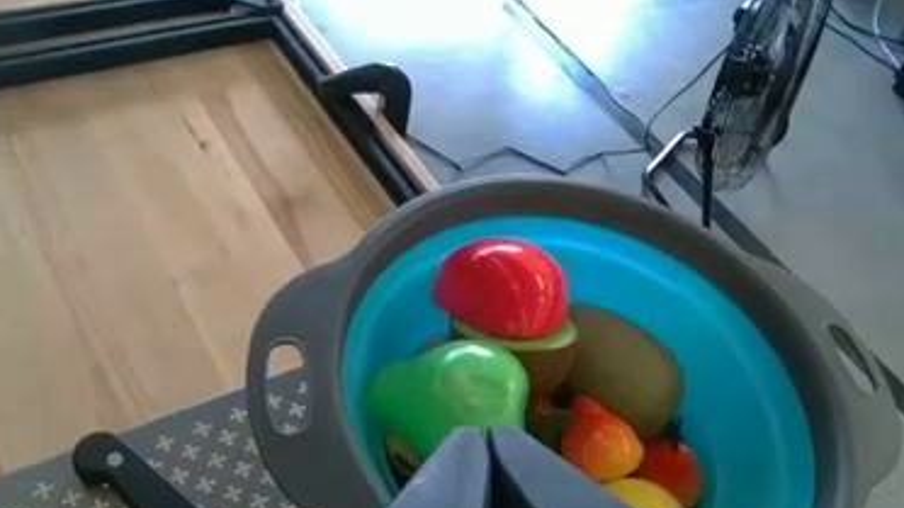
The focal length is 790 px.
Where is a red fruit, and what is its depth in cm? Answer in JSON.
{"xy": [499, 285], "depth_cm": 30.6}
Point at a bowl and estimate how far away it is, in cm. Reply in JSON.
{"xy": [791, 424], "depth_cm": 30.8}
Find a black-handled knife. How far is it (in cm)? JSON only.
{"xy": [105, 463], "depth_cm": 30.2}
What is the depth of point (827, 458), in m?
0.287
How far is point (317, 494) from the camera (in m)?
0.237
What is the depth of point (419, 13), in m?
2.388
